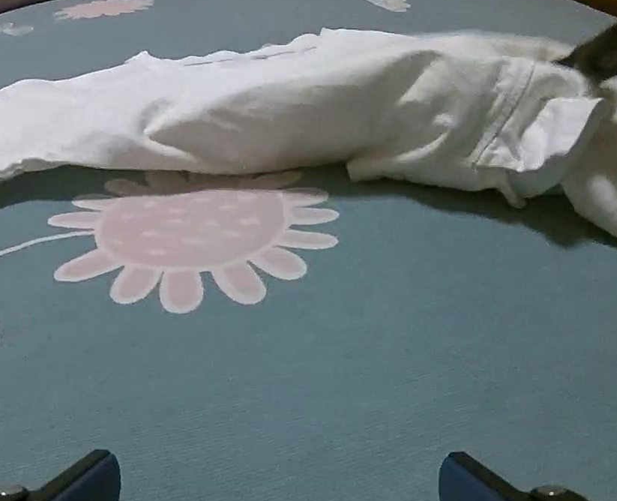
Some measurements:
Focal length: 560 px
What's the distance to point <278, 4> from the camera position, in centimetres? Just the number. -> 71.2
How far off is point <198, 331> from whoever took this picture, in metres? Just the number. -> 0.223
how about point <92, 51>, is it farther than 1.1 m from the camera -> no
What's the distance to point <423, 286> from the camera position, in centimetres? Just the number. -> 25.1
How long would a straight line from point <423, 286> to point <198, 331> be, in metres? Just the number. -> 0.102
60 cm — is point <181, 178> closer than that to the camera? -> yes
